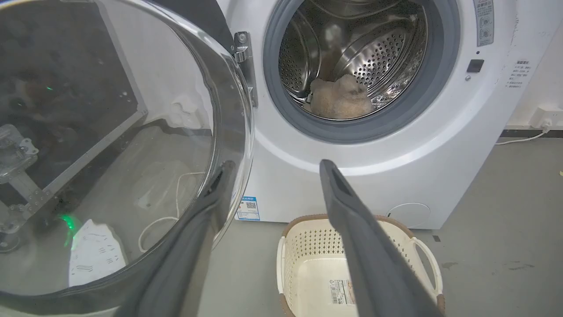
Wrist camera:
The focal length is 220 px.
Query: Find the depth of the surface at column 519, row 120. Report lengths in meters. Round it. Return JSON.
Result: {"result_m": 0.91}
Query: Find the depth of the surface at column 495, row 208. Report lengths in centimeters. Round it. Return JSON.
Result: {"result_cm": 68}
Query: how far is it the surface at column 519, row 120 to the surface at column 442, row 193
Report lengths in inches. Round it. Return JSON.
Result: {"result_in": 32}
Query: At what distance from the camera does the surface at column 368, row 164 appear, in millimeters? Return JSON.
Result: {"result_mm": 510}
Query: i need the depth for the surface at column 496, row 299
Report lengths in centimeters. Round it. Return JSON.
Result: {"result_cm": 48}
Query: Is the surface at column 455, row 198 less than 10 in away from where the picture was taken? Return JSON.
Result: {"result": false}
